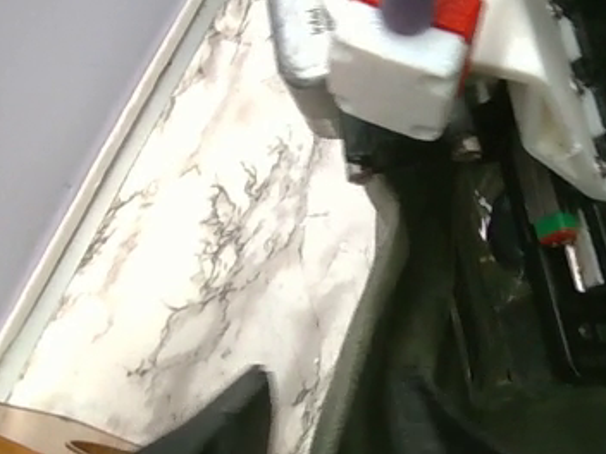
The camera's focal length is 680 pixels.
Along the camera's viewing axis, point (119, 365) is 0.470 m out.
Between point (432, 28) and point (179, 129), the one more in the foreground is point (432, 28).
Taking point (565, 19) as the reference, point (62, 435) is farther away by 0.194 m.
